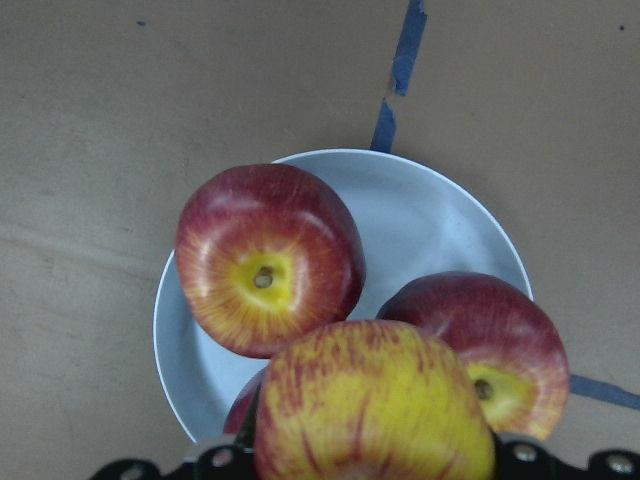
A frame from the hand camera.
pixel <481, 303> depth (from camera): 17.3 cm
the yellow-streaked apple at <371, 399> depth (from camera): 10.8 cm
the pale plate at <439, 219> depth (from camera): 22.2 cm
pixel <13, 353> depth (from camera): 25.2 cm
